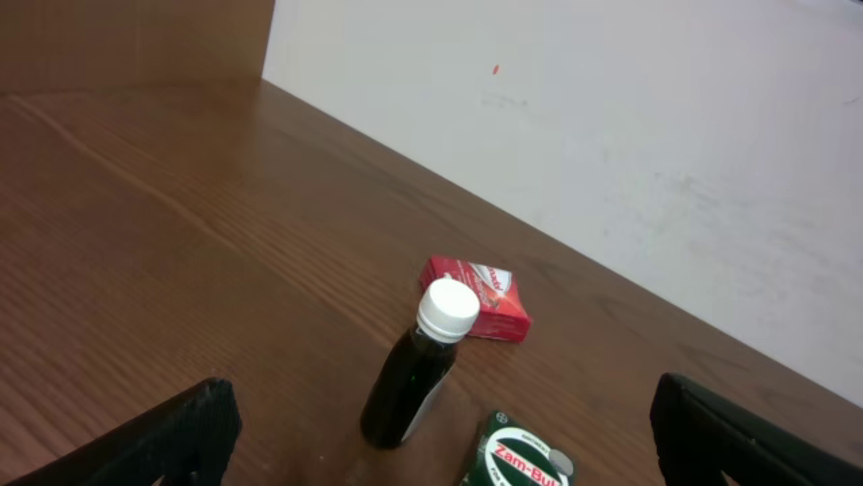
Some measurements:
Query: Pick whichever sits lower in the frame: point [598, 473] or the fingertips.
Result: Point [598, 473] is lower in the frame.
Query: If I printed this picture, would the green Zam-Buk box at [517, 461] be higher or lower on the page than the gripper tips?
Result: In the picture, the green Zam-Buk box at [517, 461] appears lower than the gripper tips.
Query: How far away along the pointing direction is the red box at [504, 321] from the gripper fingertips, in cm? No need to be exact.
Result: About 24 centimetres.
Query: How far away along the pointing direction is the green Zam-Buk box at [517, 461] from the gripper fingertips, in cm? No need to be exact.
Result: About 11 centimetres.
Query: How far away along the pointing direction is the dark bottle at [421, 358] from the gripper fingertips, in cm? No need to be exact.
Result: About 11 centimetres.
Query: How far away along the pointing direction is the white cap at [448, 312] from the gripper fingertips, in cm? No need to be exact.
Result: About 11 centimetres.
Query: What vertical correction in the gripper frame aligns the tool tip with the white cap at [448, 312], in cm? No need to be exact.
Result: The up/down offset of the white cap at [448, 312] from the tool axis, in the gripper frame, is 5 centimetres down.
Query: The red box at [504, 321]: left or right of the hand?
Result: That's right.
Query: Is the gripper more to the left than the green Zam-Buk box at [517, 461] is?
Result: Yes.
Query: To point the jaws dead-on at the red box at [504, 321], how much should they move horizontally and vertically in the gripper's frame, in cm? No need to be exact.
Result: To center the red box at [504, 321] on the tool axis, the gripper moves 6 centimetres right and 15 centimetres down.
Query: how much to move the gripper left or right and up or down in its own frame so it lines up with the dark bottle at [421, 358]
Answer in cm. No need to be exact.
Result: You'd move 1 centimetre to the left and 8 centimetres down.
